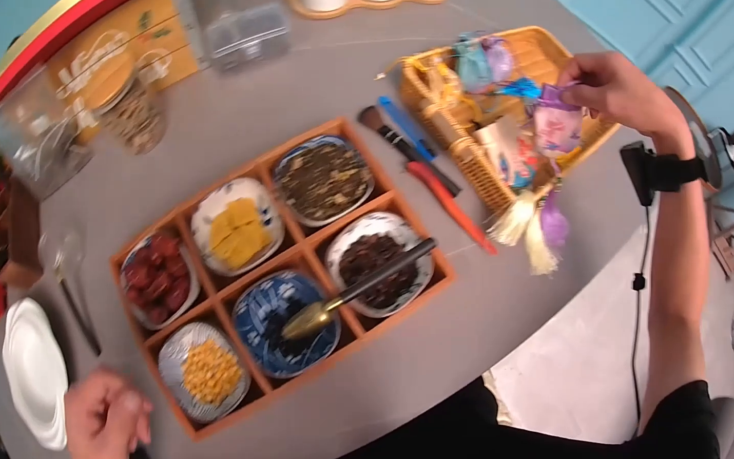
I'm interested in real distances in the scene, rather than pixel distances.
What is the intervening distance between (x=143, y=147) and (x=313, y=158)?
263 millimetres

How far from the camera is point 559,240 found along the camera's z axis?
36.9 centimetres

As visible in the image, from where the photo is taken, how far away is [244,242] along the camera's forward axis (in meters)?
0.30

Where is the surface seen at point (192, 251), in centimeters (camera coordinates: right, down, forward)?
(-17.6, 2.3, 28.3)

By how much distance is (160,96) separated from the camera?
0.36 metres

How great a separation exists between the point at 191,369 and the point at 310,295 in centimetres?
15.8

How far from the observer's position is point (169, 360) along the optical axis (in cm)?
25.9

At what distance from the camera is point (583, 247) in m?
0.37

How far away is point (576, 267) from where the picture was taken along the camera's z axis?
0.37 meters

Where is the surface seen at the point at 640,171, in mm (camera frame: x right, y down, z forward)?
(286, -62, 236)

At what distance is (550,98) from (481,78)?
0.16m

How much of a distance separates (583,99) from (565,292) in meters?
0.26

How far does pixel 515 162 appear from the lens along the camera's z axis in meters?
0.37

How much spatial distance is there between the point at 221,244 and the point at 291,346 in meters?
0.12

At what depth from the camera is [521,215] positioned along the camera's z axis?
328 mm

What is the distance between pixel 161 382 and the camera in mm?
235

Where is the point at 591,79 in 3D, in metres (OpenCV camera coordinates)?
(0.232, -0.159, 0.242)
